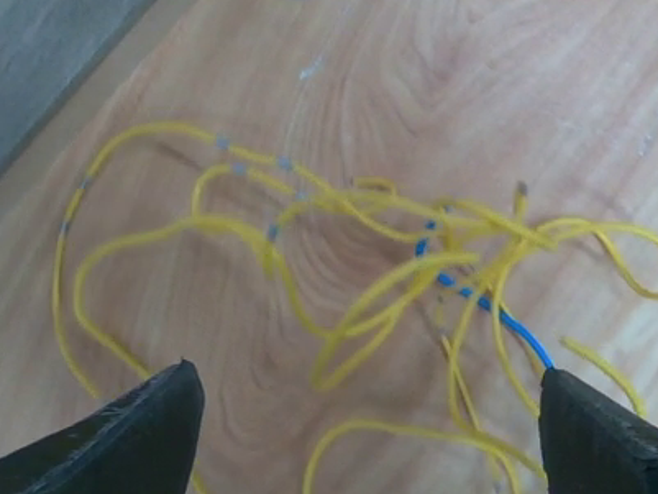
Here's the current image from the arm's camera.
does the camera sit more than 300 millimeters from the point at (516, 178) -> no
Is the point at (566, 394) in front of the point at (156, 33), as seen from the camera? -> yes
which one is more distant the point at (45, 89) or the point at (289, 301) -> the point at (289, 301)
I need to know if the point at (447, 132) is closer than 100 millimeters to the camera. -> no
